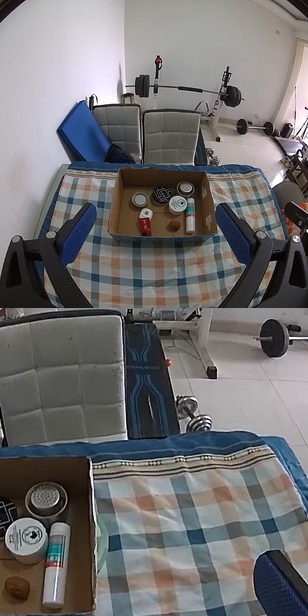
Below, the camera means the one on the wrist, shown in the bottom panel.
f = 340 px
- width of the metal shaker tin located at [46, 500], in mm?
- about 68 millimetres
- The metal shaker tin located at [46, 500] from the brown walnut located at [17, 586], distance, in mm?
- about 142 millimetres
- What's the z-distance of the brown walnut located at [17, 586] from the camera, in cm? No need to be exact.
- about 46 centimetres
